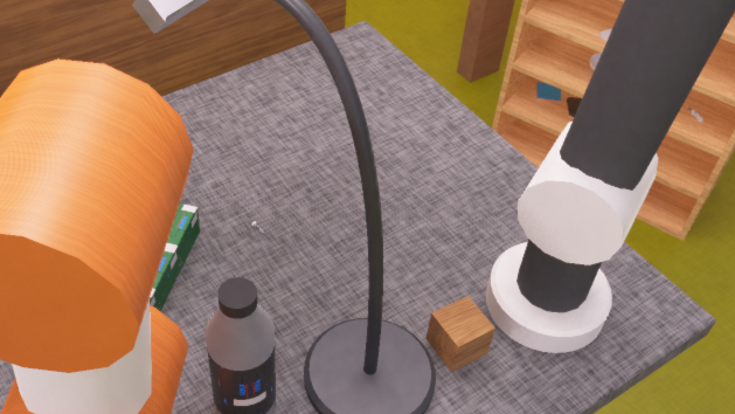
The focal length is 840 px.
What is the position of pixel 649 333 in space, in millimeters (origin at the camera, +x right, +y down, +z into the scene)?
(276, 125, 843)

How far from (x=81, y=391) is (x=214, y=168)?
507mm

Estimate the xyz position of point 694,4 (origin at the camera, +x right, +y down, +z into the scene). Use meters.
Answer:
(0.209, -0.130, 0.552)

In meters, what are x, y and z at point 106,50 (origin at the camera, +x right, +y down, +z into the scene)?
(-0.321, -0.192, 1.019)

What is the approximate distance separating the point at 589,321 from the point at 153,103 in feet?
1.700

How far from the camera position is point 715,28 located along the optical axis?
0.571 metres

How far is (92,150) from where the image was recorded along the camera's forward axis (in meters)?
0.387

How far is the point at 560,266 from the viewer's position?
761mm

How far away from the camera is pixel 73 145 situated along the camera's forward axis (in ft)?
1.257

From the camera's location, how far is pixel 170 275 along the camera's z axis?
82.0cm

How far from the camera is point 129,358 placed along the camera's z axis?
18.78 inches

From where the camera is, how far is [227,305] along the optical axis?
627mm

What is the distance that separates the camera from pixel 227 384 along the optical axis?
68.4 cm

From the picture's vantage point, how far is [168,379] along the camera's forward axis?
1.863 feet
